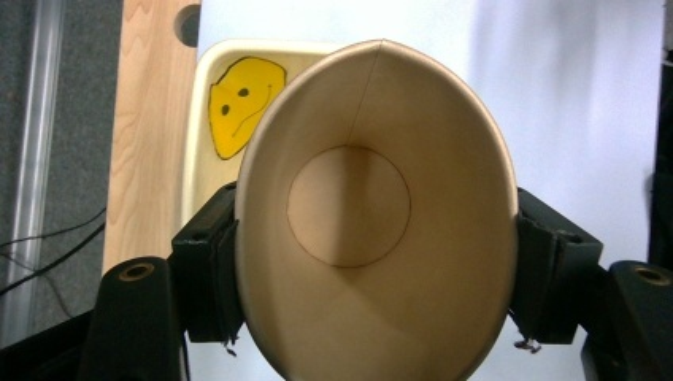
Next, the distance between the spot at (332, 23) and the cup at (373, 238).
29.7 cm

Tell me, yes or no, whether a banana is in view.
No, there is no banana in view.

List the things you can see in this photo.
There is a beige cup between black gripper jaws, a cream tray, a yellow shape with a smiley face, a white surface, a wooden edge, dark cables and a grey floor.

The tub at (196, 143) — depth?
I'd estimate 22.3 cm.

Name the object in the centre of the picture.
It is a beige, paper-like cup seen from above.

